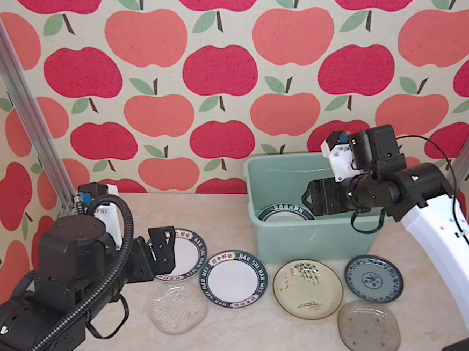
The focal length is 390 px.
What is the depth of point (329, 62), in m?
0.96
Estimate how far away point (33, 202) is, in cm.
107.2
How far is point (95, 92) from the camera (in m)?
1.01
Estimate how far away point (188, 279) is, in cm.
103.5
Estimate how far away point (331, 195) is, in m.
0.70
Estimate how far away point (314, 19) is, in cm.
88.9
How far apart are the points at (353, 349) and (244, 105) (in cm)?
66.8
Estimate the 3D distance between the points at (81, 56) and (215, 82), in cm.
32.5
